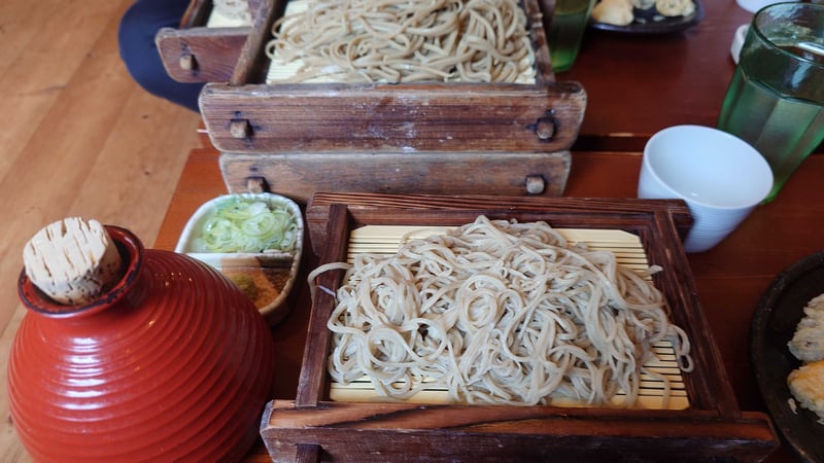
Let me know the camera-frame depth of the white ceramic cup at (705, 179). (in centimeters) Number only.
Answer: 38.6
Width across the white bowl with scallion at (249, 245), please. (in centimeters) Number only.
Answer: 6.9
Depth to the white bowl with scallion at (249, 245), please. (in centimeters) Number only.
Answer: 38.3
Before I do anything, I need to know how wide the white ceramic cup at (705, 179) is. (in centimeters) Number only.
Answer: 7.0
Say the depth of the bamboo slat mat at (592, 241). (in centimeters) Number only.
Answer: 33.6
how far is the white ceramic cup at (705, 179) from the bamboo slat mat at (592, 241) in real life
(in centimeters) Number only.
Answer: 9.8
